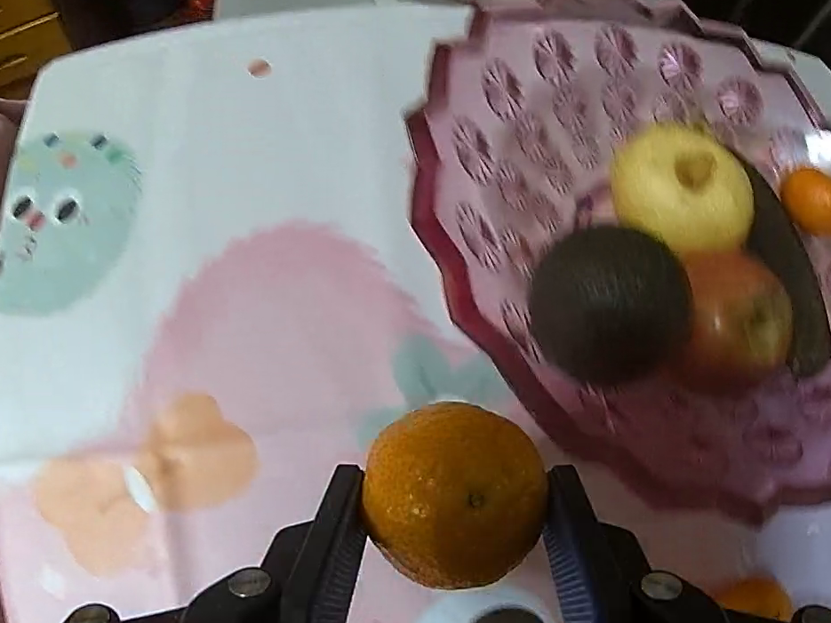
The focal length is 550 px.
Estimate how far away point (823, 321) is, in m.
0.214
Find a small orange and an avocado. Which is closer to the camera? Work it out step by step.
Small orange: at (457, 485), depth ≈ 10.0 cm
Avocado: at (610, 297), depth ≈ 15.5 cm
Depths: 10.0 < 15.5
Answer: small orange
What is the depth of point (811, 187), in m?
0.230
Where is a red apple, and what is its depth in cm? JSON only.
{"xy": [739, 340], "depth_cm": 19.6}
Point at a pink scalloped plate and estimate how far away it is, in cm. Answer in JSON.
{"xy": [526, 112], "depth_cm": 25.1}
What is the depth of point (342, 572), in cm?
9.0
